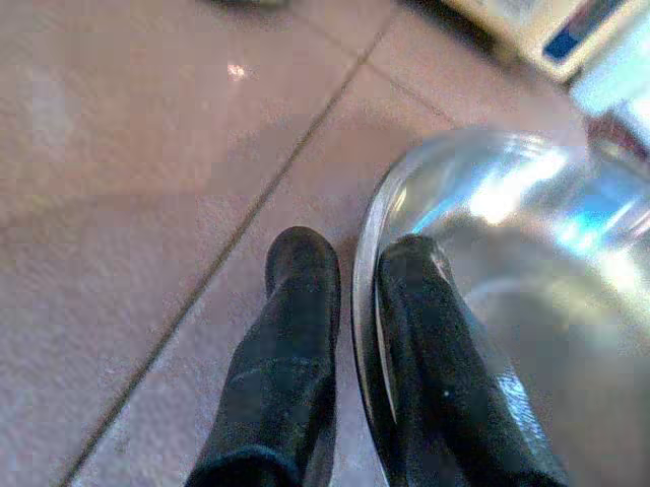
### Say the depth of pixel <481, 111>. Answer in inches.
About 10.1 in from the camera.

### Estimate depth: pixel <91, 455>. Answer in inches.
Estimated at 3.4 in.

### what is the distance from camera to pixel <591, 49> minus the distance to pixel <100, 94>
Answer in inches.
My estimate is 5.5 in.

